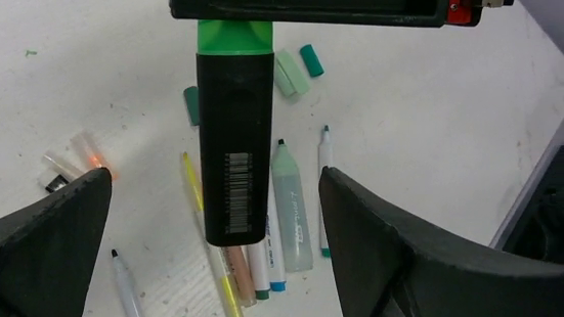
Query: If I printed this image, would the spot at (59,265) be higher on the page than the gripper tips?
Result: No
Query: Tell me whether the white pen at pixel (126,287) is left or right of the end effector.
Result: Left
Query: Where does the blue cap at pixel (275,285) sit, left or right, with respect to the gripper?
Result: Right
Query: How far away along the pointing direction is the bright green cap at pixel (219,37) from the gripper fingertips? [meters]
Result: Approximately 0.020m
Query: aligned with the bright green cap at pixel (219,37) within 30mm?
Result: No
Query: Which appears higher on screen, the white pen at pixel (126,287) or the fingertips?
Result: The fingertips
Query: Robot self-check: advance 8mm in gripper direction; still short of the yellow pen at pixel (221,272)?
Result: Yes
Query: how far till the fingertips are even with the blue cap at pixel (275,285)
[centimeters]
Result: Approximately 1.6cm
